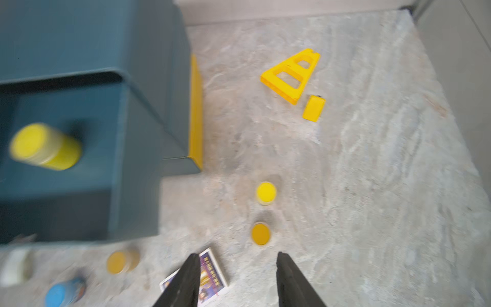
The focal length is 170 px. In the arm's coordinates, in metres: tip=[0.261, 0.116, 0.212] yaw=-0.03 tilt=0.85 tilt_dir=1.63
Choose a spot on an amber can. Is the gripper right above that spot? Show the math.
Amber can: pixel (260, 233)
Going straight down, the gripper lands at: (252, 243)
Gap right in the picture ≈ 0.015 m
Gap up in the picture ≈ 0.013 m
Picture right, in the arm's axes = (cos(yaw), sin(yaw)) = (cos(-0.03), sin(-0.03)) = (1.000, -0.030)
Picture up, in the arm's axes = (-sin(yaw), cos(yaw)) = (0.030, 1.000)
Move = gap right · picture right + gap up · picture up = 0.015 · (1.000, -0.030) + 0.013 · (0.030, 1.000) = (0.015, 0.013) m
Goal = tip + move = (0.261, 0.116) + (0.015, 0.013) = (0.276, 0.129) m
Length of the move = √(0.015² + 0.013²) = 0.01985 m
Lined up (within 0.02 m)? 0.01985 < 0.02, so yes
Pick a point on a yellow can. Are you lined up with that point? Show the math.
Yellow can: pixel (266, 192)
Going straight down, the gripper lands at: (252, 243)
Gap right in the picture ≈ 0.026 m
Gap up in the picture ≈ 0.073 m
Picture right, in the arm's axes = (cos(yaw), sin(yaw)) = (cos(-0.03), sin(-0.03)) = (1.000, -0.030)
Picture up, in the arm's axes = (-sin(yaw), cos(yaw)) = (0.030, 1.000)
Move = gap right · picture right + gap up · picture up = 0.026 · (1.000, -0.030) + 0.073 · (0.030, 1.000) = (0.028, 0.072) m
Goal = tip + move = (0.261, 0.116) + (0.028, 0.072) = (0.289, 0.188) m
Length of the move = √(0.028² + 0.072²) = 0.077 m
Lined up (within 0.02 m)? 0.077 ≥ 0.02, so no
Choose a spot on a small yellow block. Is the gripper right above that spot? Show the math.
Small yellow block: pixel (314, 109)
Going straight down, the gripper lands at: (252, 243)
Gap right in the picture ≈ 0.127 m
Gap up in the picture ≈ 0.228 m
Picture right, in the arm's axes = (cos(yaw), sin(yaw)) = (cos(-0.03), sin(-0.03)) = (1.000, -0.030)
Picture up, in the arm's axes = (-sin(yaw), cos(yaw)) = (0.030, 1.000)
Move = gap right · picture right + gap up · picture up = 0.127 · (1.000, -0.030) + 0.228 · (0.030, 1.000) = (0.134, 0.224) m
Goal = tip + move = (0.261, 0.116) + (0.134, 0.224) = (0.395, 0.340) m
Length of the move = √(0.134² + 0.224²) = 0.261 m
Lined up (within 0.02 m)? 0.261 ≥ 0.02, so no
